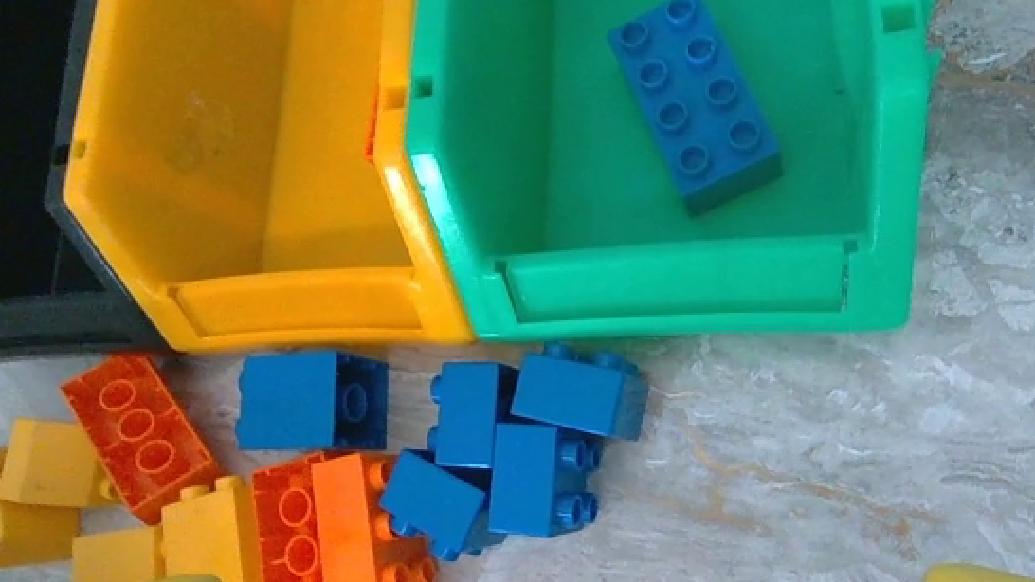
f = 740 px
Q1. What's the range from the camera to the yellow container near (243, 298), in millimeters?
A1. It's 243mm away.

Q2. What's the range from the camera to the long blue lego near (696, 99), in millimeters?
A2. It's 225mm away.

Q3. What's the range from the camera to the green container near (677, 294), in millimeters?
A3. It's 200mm away.

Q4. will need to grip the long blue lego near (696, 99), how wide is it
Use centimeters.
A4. Best guess: 3.1cm.

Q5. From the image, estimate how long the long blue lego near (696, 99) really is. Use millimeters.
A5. My estimate is 66mm.

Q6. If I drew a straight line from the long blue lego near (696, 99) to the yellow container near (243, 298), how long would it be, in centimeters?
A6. Just about 15.9cm.

